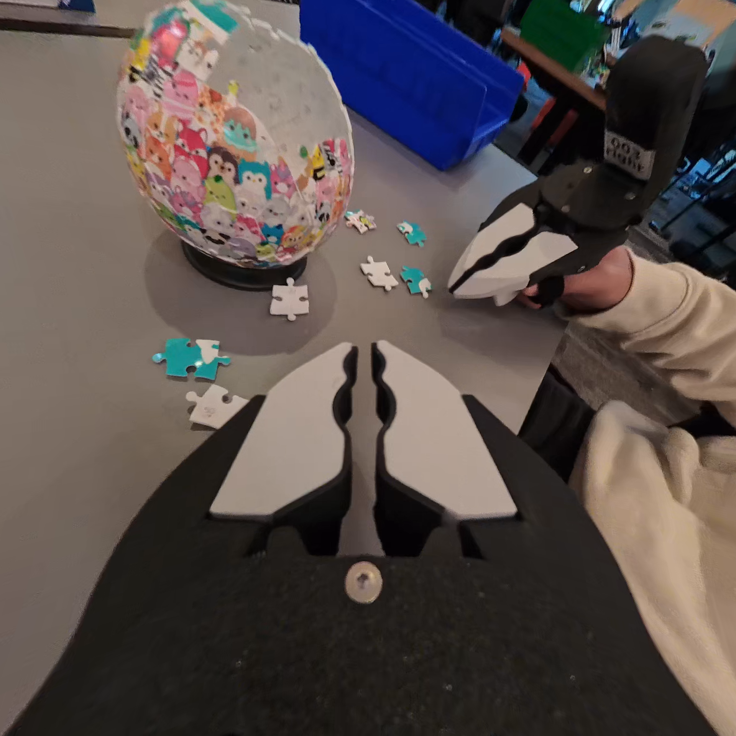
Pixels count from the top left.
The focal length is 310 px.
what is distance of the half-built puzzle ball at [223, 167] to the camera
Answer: 5.6 inches
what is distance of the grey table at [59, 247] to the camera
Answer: 7.6 inches
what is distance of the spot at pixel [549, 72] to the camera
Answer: 49.0 inches
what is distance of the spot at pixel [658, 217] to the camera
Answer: 130.4 inches
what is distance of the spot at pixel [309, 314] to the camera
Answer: 9.2 inches
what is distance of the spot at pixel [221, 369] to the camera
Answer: 7.4 inches
